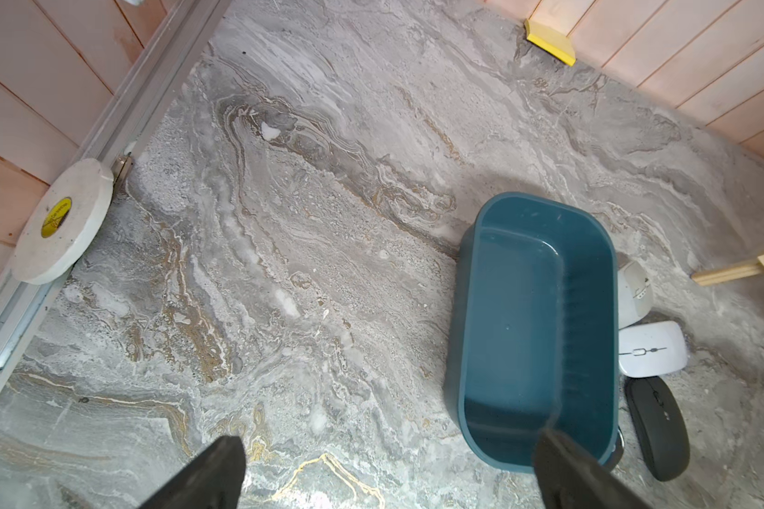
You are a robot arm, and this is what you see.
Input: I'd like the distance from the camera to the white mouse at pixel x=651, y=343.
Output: 36.7 cm
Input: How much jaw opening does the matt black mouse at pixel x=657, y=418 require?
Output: 5.9 cm
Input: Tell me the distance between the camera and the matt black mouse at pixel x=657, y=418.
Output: 35.4 cm
